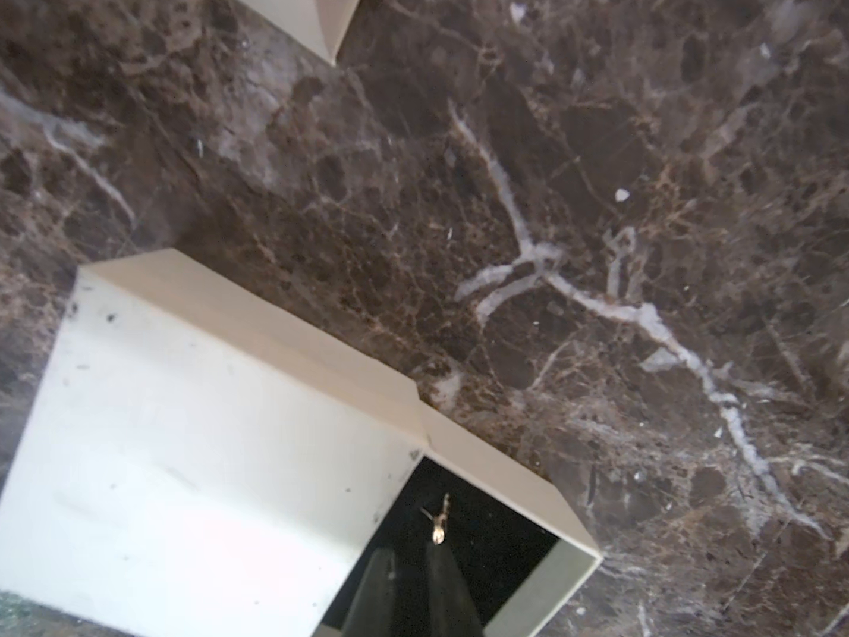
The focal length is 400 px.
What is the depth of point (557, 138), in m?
0.114
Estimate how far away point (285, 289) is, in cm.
11.7
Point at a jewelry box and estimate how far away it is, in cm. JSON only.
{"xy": [186, 431], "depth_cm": 8.7}
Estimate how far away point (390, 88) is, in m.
0.105
